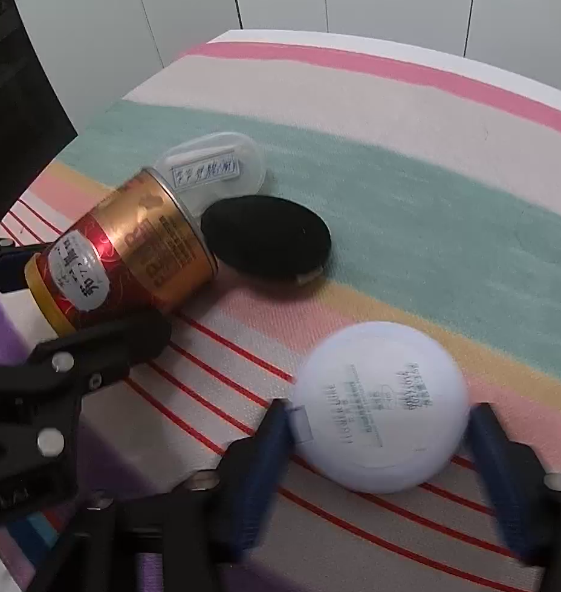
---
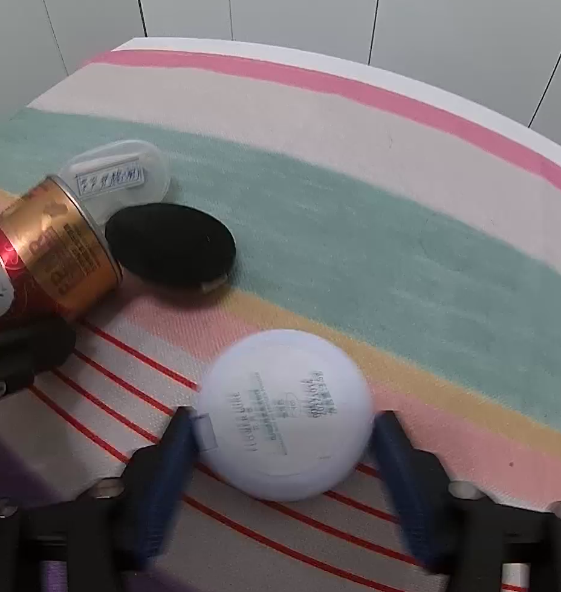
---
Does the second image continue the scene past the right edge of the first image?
Yes.
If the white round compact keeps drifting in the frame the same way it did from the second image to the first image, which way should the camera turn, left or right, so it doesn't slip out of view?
Right.
